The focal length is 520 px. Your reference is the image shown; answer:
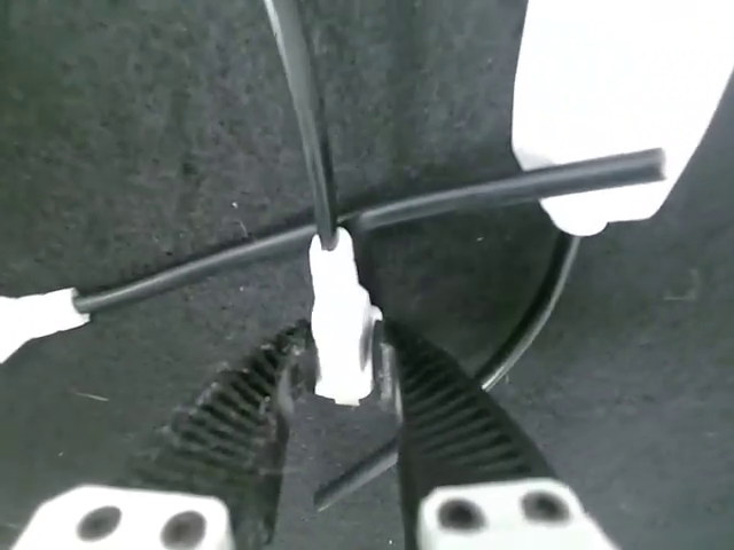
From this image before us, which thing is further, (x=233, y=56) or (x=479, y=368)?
(x=479, y=368)

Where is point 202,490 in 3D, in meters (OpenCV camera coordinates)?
(-0.024, 0.035, 0.081)

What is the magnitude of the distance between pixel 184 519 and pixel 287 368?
0.041 metres

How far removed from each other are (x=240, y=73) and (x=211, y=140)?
15 millimetres

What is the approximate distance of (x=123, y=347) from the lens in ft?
0.456

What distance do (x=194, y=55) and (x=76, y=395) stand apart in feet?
0.345

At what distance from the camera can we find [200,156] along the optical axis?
0.358ft

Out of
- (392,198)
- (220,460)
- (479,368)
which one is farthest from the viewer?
(479,368)

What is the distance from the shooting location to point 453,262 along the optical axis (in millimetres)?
122

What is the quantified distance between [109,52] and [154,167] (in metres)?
0.023

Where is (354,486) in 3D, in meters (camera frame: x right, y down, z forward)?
(-0.002, 0.070, 0.167)

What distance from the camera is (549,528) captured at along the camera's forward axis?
7.4 cm

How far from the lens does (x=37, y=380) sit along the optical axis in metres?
0.147

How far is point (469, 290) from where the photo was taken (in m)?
0.126

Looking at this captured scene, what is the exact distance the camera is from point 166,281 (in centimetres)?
12.6

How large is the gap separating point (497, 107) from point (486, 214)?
0.024 metres

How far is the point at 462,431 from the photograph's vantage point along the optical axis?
0.093m

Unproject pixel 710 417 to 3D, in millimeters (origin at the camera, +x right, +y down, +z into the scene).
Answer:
(99, 43, 147)

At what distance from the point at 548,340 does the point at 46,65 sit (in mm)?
127

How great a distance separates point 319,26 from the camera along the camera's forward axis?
9.5cm

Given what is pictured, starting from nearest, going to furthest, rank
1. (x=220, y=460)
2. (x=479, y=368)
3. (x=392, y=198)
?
1. (x=220, y=460)
2. (x=392, y=198)
3. (x=479, y=368)

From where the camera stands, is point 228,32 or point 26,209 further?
point 26,209
